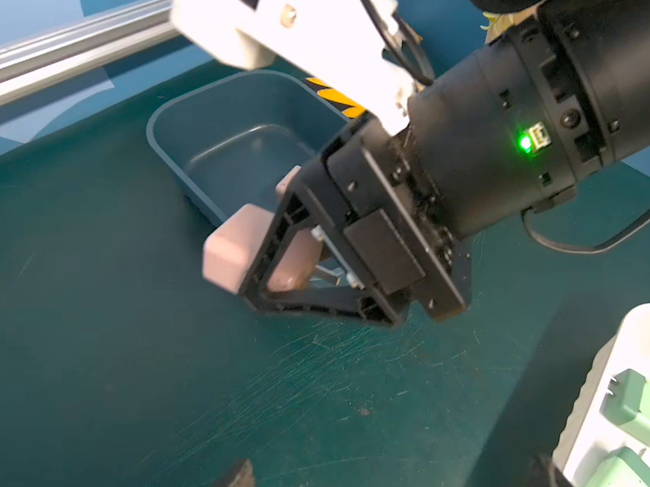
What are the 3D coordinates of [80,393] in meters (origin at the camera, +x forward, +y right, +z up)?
(0.310, -0.166, -0.097)

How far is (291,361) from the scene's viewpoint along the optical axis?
0.319m

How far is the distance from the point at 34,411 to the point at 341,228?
27.7 cm

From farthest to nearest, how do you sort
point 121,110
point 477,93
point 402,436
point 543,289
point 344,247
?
point 121,110 → point 543,289 → point 402,436 → point 344,247 → point 477,93

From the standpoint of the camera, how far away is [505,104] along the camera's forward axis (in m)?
0.117

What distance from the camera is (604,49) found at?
0.323 ft

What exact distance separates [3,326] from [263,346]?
18.8 centimetres

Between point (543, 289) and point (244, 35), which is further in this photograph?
point (543, 289)

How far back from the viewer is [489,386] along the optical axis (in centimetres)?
30.5

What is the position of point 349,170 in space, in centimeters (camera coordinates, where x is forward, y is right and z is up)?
(13.4, 0.9, 2.3)

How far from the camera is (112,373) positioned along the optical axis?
1.037 ft

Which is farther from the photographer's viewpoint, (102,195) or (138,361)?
(102,195)

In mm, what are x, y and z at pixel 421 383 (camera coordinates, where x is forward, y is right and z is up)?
(307, 79, -105)

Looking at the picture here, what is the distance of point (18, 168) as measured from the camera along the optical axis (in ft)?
1.373

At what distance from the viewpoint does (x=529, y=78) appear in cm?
11.2

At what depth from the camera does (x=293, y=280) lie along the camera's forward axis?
185 mm

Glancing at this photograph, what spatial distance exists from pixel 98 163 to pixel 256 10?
36.3 cm

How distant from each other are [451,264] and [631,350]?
0.953 feet

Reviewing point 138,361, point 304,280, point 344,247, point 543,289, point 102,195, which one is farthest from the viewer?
point 102,195

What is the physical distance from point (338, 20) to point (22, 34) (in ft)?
1.324

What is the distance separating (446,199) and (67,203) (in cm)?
37.6

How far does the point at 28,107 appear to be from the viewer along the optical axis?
1.420 ft

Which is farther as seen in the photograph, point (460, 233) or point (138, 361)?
point (138, 361)
